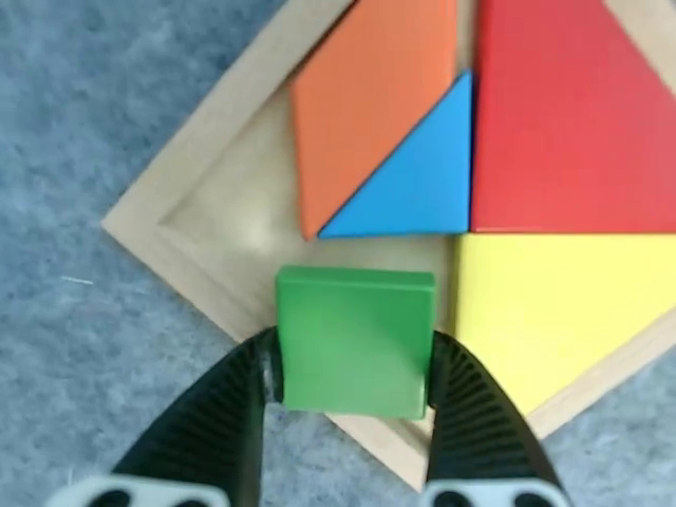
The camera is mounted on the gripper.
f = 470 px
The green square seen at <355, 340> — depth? It's roughly 10.9 centimeters from the lens.
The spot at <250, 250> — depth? It's roughly 11.9 centimeters from the lens.
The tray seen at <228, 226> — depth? It's roughly 11.7 centimeters from the lens.
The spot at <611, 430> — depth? It's roughly 13.8 centimeters from the lens.
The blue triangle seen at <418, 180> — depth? It's roughly 10.6 centimeters from the lens.
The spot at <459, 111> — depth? It's roughly 10.1 centimeters from the lens.
